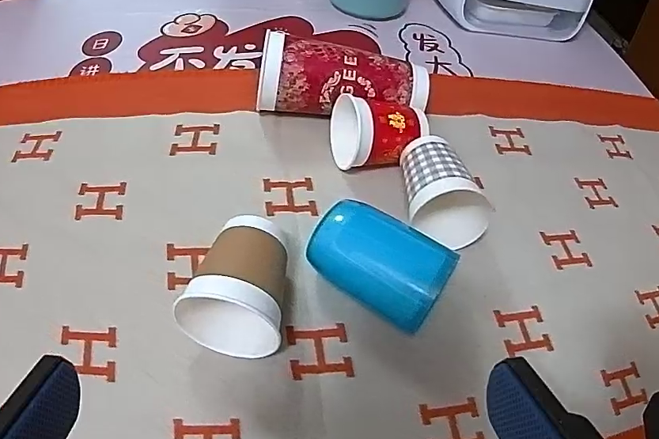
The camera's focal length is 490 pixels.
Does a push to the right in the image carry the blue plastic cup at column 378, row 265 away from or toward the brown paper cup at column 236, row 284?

Away from

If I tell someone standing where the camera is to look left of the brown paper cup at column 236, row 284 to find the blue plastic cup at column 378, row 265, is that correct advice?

No

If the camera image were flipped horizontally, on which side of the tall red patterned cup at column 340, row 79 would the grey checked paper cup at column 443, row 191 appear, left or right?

Left

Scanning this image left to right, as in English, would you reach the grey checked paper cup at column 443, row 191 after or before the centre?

After

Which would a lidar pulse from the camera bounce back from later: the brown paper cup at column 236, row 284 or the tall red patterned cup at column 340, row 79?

The tall red patterned cup

